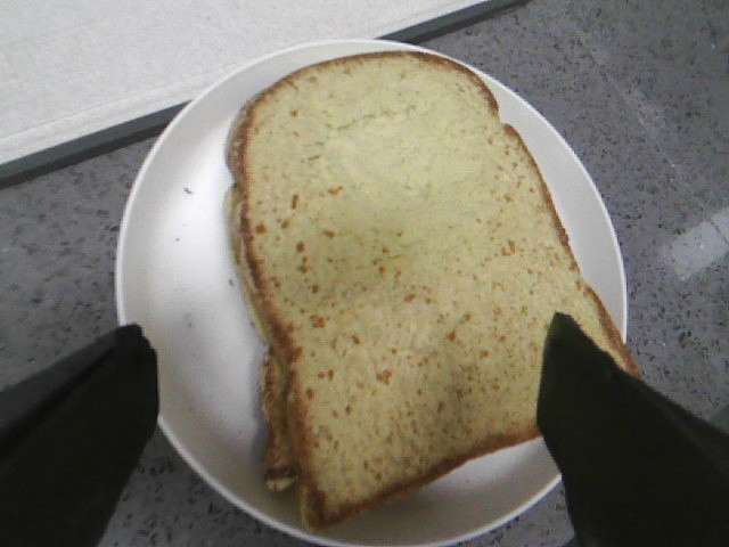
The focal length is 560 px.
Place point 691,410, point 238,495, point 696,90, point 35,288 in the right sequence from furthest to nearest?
point 696,90
point 691,410
point 35,288
point 238,495

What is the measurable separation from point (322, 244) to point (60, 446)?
0.365ft

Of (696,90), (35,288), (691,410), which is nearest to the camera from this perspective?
(35,288)

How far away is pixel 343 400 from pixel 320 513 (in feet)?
0.100

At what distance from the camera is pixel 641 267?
0.800 ft

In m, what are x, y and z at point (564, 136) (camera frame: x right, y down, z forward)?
(0.091, -0.051, 0.257)

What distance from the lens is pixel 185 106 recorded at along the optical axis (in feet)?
0.696

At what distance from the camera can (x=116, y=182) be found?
20.3 cm

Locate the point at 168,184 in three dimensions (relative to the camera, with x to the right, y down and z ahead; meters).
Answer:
(-0.068, -0.022, 0.193)

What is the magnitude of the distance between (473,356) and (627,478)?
9.6 cm

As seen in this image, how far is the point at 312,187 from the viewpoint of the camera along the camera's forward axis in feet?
0.598

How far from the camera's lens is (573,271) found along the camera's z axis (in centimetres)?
19.2

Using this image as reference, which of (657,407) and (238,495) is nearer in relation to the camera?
(657,407)

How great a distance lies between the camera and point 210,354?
0.187 meters

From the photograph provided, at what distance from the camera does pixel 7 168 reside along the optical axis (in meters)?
0.190

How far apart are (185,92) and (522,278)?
14.2 centimetres

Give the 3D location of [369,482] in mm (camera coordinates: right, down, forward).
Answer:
(1, 66, 158)

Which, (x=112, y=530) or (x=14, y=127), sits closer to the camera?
(x=112, y=530)

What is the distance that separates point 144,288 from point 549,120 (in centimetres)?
18.8

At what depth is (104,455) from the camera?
0.262ft

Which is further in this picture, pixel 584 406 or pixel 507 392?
pixel 507 392

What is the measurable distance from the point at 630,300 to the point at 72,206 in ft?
0.725

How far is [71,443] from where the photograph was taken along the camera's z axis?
7.3 cm
